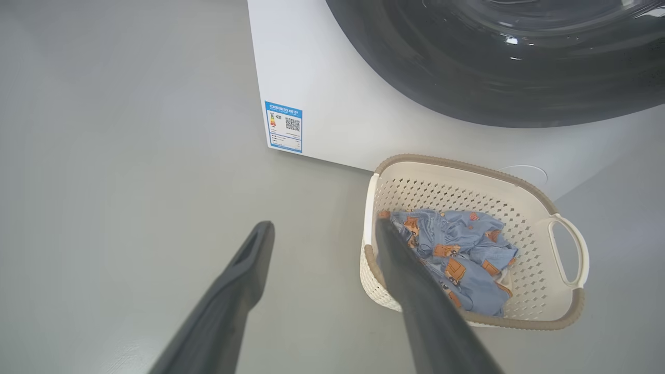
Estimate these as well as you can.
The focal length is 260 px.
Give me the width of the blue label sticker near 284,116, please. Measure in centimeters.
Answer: The true width of the blue label sticker near 284,116 is 6.4 centimeters.
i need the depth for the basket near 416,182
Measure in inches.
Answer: From the viewpoint of this photo, the basket near 416,182 is 16.8 inches away.
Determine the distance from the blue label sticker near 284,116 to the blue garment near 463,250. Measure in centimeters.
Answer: The 3D distance between the blue label sticker near 284,116 and the blue garment near 463,250 comes to 35.7 centimeters.
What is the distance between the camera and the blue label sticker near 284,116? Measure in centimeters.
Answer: The blue label sticker near 284,116 appears at a camera distance of 43.2 centimeters.
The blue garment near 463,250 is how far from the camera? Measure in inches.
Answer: The blue garment near 463,250 sits 15.4 inches from the camera.
